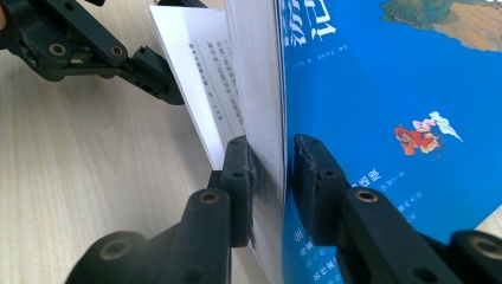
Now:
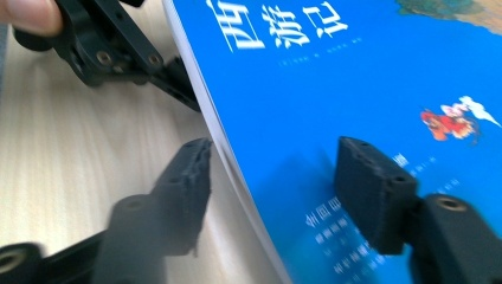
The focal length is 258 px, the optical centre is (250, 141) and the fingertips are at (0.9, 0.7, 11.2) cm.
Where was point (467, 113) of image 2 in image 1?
[434, 128]
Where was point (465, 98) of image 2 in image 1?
[434, 114]
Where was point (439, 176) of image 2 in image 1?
[405, 191]
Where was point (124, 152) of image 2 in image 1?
[120, 163]
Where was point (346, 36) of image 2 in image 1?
[334, 40]
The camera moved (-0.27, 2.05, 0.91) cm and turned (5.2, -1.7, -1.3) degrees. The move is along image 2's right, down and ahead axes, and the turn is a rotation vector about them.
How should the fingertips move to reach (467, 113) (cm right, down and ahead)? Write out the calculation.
Match in image 1: (434, 128)
Lens distortion: small
Corrected for the turn = (434, 128) rotated by (-5.2, 1.7, 1.3) degrees = (446, 156)
Parallax in y = 156 − 113 = 43 px
Pixels from centre = 156 − 141 = 15 px
Depth = (focal length × move down − pixels from centre × move ahead) / parallax = (258 × 2.05 − 15 × 0.91) / 43 = (528.9 − 13.65) / 43 = 515.25 / 43 = 12.0 cm
Right of the camera = (x − centre x) × depth / focal length = (467 − 250) × 12.0 / 258 = 10.1 cm
Down from the camera = (y − centre y) × depth / focal length = (113 − 141) × 12.0 / 258 = -1.3 cm
Offset = (right, down, depth) − fingertips = (10.1, -1.3, 12.0) − (0.9, 0.7, 11.2) = (9.2, -2.0, 0.8) cm
Would the fingertips close on that exact spot? no
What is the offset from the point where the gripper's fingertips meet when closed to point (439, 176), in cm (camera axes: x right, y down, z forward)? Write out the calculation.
Match in image 1: (405, 191)
Lens distortion: small
Corrected for the turn = (405, 191) rotated by (-5.2, 1.7, 1.3) degrees = (418, 221)
Parallax in y = 221 − 176 = 45 px
Pixels from centre = 221 − 141 = 80 px
Depth = (focal length × move down − pixels from centre × move ahead) / parallax = (258 × 2.05 − 80 × 0.91) / 45 = (528.9 − 72.8) / 45 = 456.1 / 45 = 10.1 cm
Right of the camera = (x − centre x) × depth / focal length = (439 − 250) × 10.1 / 258 = 7.4 cm
Down from the camera = (y − centre y) × depth / focal length = (176 − 141) × 10.1 / 258 = 1.4 cm
Offset = (right, down, depth) − fingertips = (7.4, 1.4, 10.1) − (0.9, 0.7, 11.2) = (6.5, 0.7, -1.1) cm
Would the fingertips close on that exact spot? no
